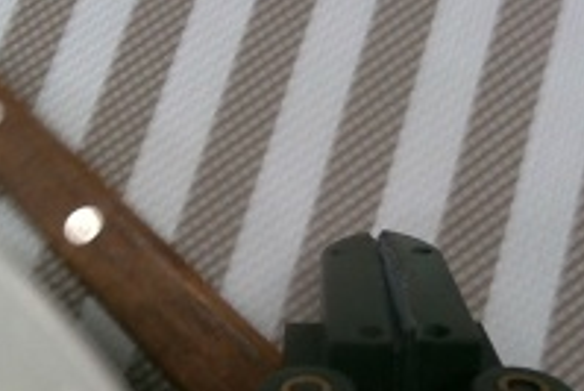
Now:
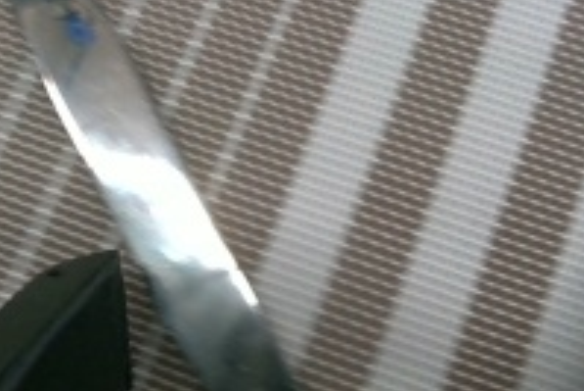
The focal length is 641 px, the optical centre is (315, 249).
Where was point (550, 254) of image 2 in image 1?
out of view
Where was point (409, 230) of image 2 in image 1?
out of view
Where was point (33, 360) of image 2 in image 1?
on the gripper
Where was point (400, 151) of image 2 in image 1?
out of view
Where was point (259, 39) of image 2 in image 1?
out of view
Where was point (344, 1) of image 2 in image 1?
out of view
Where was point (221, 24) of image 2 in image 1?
out of view
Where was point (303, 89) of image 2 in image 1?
out of view
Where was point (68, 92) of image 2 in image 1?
out of view
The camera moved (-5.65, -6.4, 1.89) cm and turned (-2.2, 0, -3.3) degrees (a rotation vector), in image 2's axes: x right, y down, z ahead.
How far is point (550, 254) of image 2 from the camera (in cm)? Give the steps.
Match in image 1: out of view, so can't triangulate
Depth by eye ≈ 10.4 cm
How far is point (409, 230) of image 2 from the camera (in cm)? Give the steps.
Match in image 1: out of view, so can't triangulate
Depth by eye ≈ 10.5 cm
